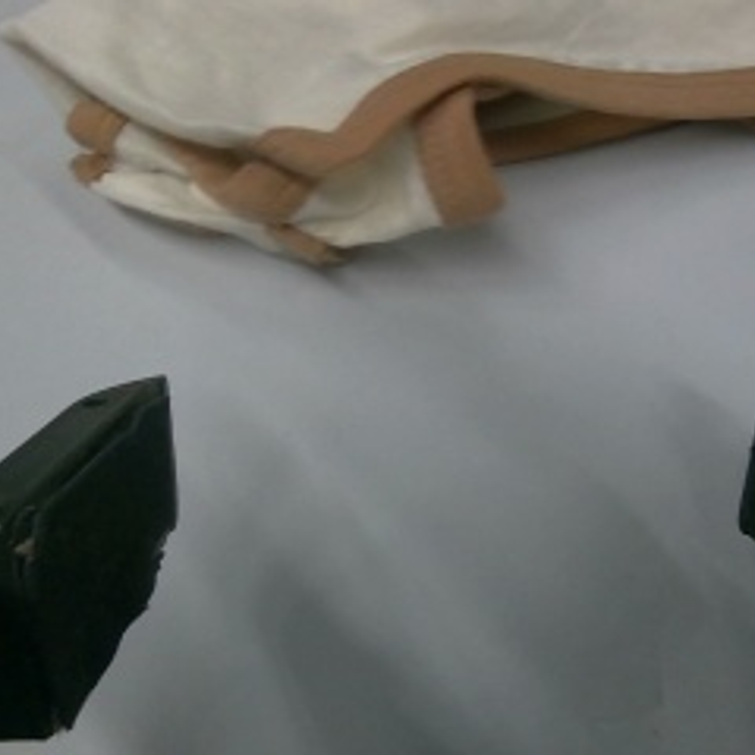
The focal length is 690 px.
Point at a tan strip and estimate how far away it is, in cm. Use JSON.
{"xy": [451, 155], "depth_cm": 12.2}
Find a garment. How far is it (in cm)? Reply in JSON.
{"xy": [300, 124], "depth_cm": 12.6}
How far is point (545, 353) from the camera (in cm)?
13.1
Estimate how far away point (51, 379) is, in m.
0.136
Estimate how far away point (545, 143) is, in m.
0.154
